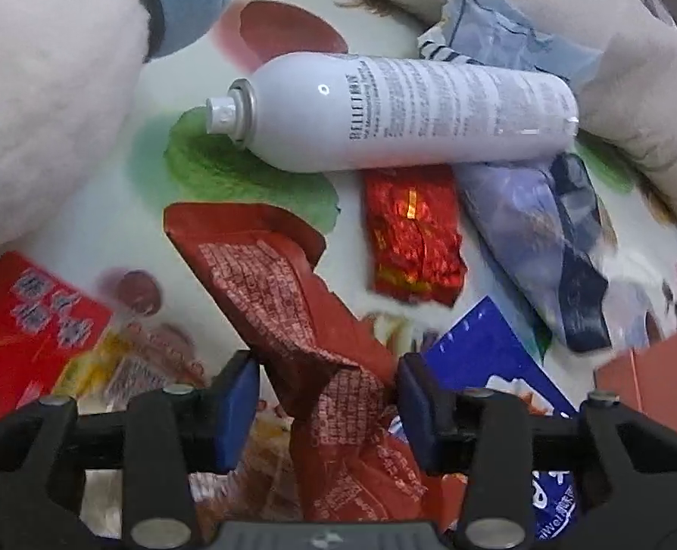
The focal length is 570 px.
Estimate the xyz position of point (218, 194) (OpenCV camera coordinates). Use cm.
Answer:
(-5.3, -3.6, 24.7)

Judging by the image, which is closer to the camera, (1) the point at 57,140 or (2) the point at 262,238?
(1) the point at 57,140

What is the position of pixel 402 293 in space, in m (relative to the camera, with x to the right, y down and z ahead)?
(0.031, 0.009, 0.276)

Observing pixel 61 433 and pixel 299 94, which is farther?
pixel 299 94

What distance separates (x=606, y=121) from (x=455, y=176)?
29.4 centimetres

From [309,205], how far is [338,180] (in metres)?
0.028

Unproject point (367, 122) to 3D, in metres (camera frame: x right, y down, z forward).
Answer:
(0.013, -0.068, 0.248)

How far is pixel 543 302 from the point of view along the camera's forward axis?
31.7cm

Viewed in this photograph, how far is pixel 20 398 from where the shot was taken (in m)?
0.160

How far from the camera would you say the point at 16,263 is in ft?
0.589

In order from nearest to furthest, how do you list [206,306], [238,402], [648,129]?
[238,402], [206,306], [648,129]

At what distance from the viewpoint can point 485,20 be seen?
0.381 m

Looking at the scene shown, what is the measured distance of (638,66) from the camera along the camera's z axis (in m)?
0.487

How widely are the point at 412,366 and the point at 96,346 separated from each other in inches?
4.39

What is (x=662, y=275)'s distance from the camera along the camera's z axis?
50.2 cm

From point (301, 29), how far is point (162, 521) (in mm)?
340

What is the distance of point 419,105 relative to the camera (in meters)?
0.262

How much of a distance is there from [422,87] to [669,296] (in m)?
0.375

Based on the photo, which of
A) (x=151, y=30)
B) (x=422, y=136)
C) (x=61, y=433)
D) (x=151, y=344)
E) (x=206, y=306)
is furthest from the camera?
(x=422, y=136)

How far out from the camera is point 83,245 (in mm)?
199

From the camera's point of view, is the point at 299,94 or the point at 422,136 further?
the point at 422,136

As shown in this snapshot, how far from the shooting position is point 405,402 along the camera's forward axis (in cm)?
13.5

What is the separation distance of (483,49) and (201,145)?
23.4cm
